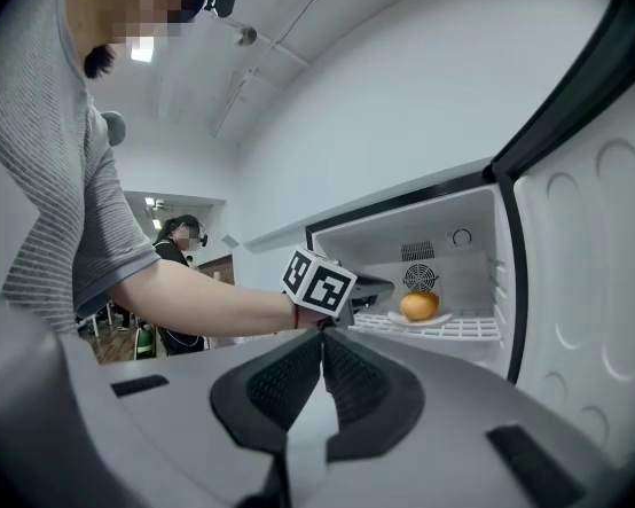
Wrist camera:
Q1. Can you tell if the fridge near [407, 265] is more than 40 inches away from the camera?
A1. no

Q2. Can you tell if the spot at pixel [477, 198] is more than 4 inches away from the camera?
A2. yes

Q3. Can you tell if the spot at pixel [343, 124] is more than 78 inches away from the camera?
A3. no

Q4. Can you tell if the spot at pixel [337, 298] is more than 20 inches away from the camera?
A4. no

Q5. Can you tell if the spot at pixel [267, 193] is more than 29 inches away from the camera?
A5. yes

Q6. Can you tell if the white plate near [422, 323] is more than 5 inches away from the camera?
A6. yes

